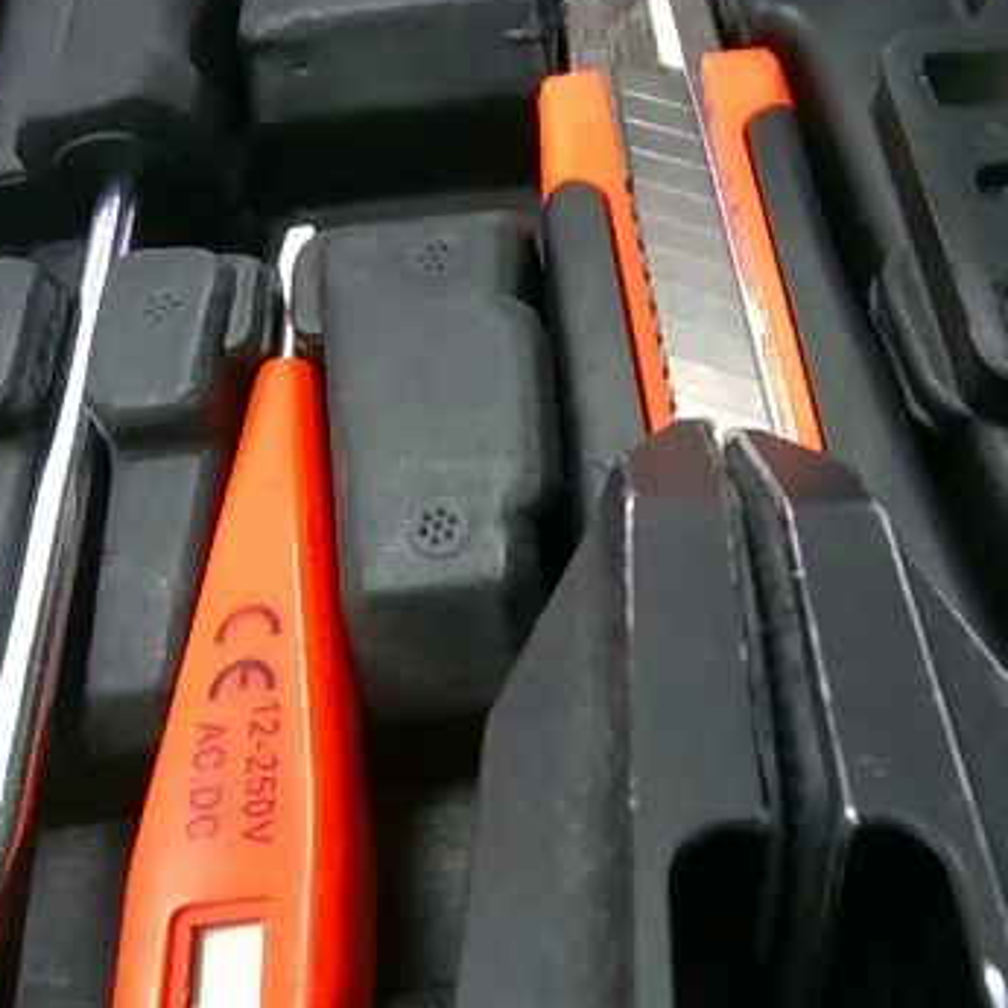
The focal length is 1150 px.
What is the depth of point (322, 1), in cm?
13.8
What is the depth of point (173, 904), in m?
0.087
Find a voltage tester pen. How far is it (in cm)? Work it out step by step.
Position in the image: (235, 764)
Endpoints: (152, 771), (370, 794)
Size in pixels = √((370 − 152)² + (794 − 771)²) = 219 px
Actual size ≈ 1.7 cm
Distance = focal length × actual size / size in pixels = 1150 × 1.7 / 219 = 8.9 cm
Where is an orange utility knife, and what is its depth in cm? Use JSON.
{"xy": [673, 205], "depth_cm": 11.8}
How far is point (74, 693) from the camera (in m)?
0.101
